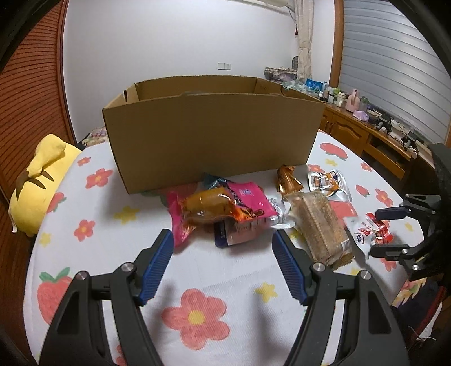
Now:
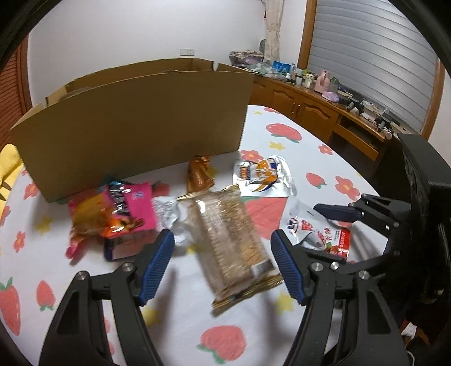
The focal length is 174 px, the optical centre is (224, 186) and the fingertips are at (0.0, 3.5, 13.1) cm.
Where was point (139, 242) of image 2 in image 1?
[252, 230]
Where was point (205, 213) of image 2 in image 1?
[309, 205]
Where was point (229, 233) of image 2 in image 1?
[326, 220]
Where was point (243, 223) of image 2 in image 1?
[332, 214]
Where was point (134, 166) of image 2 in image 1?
[224, 169]
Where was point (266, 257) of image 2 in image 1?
[347, 237]
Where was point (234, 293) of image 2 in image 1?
[330, 263]
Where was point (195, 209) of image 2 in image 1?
[297, 204]
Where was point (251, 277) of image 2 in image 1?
[341, 250]
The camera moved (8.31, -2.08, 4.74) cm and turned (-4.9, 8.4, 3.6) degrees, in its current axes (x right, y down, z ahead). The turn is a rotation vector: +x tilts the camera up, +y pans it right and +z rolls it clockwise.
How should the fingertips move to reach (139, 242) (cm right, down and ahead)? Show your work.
Match in image 1: (252, 230)
Lens distortion: too large to triangulate
Estimated depth ≈ 13.4 cm
Right of the camera ≈ -7.5 cm
Down from the camera ≈ 4.9 cm
From the fingertips = (right, down, depth) - fingertips = (-7.5, 4.9, 13.4) - (0.0, 3.5, 13.1) = (-7.5, 1.4, 0.3) cm
Between the fingers? no
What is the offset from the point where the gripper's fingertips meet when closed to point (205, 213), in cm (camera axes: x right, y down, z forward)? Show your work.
Match in image 1: (309, 205)
Lens distortion: too large to triangulate
Estimated depth ≈ 13.7 cm
Right of the camera = (x - centre x) · depth / focal length = (205 - 224) · 13.7 / 174 = -1.5 cm
Down from the camera = (y - centre y) · depth / focal length = (213 - 186) · 13.7 / 174 = 2.1 cm
From the fingertips = (right, down, depth) - fingertips = (-1.5, 2.1, 13.7) - (0.0, 3.5, 13.1) = (-1.5, -1.4, 0.6) cm
Between the fingers? maybe
